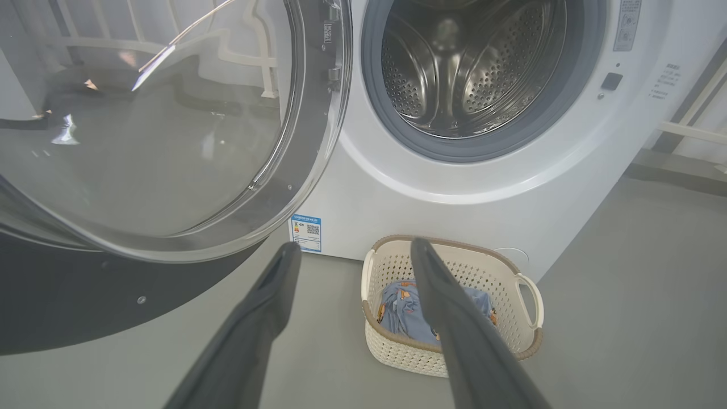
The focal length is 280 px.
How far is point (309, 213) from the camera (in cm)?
57.8
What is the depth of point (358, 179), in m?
0.511
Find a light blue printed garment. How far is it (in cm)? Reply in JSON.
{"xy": [400, 310], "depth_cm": 51.4}
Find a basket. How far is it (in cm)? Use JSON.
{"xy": [483, 270], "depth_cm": 56.2}
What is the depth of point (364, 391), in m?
0.455
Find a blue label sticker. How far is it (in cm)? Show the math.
Pixel: (304, 223)
Opposite edges: (291, 233), (320, 233)
Size in pixels = 320 - 291 = 29 px
Real size ≈ 6.5 cm
Distance = focal length * real size / size in pixels = 280 * 6.5 / 29 = 62.8 cm
